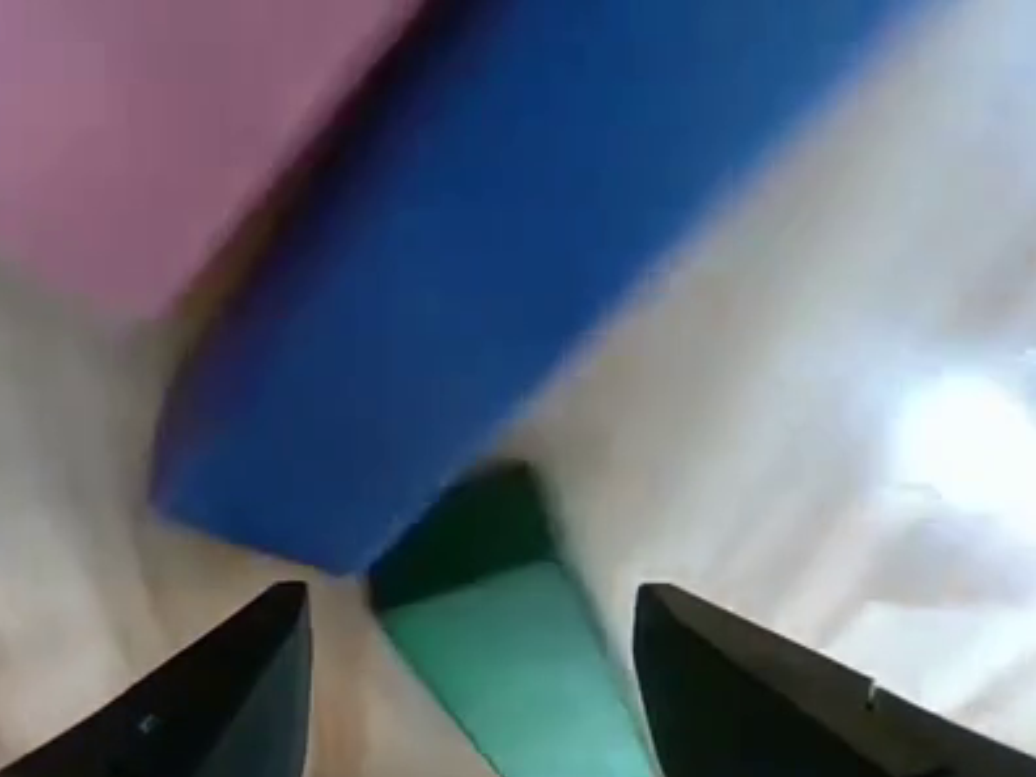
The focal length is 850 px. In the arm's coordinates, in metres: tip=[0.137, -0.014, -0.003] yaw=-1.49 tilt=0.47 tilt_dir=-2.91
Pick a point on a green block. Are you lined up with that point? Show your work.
Green block: at (477, 592)
Going straight down, the gripper lands at: (500, 615)
Gap right in the image ≈ -0.003 m
Gap up in the image ≈ 0.007 m
Image right, in the arm's axes = (cos(yaw), sin(yaw)) = (cos(-1.49), sin(-1.49)) = (0.081, -0.997)
Image up, in the arm's axes = (-sin(yaw), cos(yaw)) = (0.997, 0.081)
Move = gap right · image right + gap up · image up = -0.003 · (0.081, -0.997) + 0.007 · (0.997, 0.081) = (0.007, 0.004) m
New position = tip + move = (0.137, -0.014) + (0.007, 0.004) = (0.144, -0.010) m
Length of the move = √(0.007² + 0.004²) = 0.008 m
Lined up (within 0.02 m)? 0.008 < 0.02, so yes
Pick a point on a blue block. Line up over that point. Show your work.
Blue block: at (574, 119)
Going straight down, the gripper lands at: (500, 615)
Gap right in the image ≈ 0.001 m
Gap up in the image ≈ 0.065 m
Image right, in the arm's axes = (cos(yaw), sin(yaw)) = (cos(-1.49), sin(-1.49)) = (0.081, -0.997)
Image up, in the arm's axes = (-sin(yaw), cos(yaw)) = (0.997, 0.081)
Move = gap right · image right + gap up · image up = 0.001 · (0.081, -0.997) + 0.065 · (0.997, 0.081) = (0.065, 0.004) m
New position = tip + move = (0.137, -0.014) + (0.065, 0.004) = (0.202, -0.010) m
Length of the move = √(0.065² + 0.004²) = 0.065 m
Already lined up (within 0.02 m)? 0.065 ≥ 0.02, so no
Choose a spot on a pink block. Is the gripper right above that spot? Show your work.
Pink block: at (74, 126)
Going straight down, the gripper lands at: (500, 615)
Gap right in the image ≈ -0.033 m
Gap up in the image ≈ 0.068 m
Image right, in the arm's axes = (cos(yaw), sin(yaw)) = (cos(-1.49), sin(-1.49)) = (0.081, -0.997)
Image up, in the arm's axes = (-sin(yaw), cos(yaw)) = (0.997, 0.081)
Move = gap right · image right + gap up · image up = -0.033 · (0.081, -0.997) + 0.068 · (0.997, 0.081) = (0.065, 0.038) m
New position = tip + move = (0.137, -0.014) + (0.065, 0.038) = (0.202, 0.024) m
Length of the move = √(0.065² + 0.038²) = 0.075 m
Lined up (within 0.02 m)? 0.075 ≥ 0.02, so no
